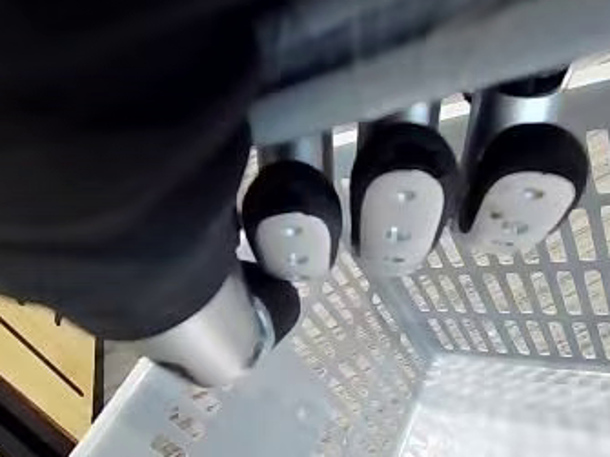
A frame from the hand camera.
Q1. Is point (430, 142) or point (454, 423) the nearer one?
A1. Point (430, 142)

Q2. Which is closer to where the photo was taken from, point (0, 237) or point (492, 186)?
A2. Point (0, 237)

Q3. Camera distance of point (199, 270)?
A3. 8 cm

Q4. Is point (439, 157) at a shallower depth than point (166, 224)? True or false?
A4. False

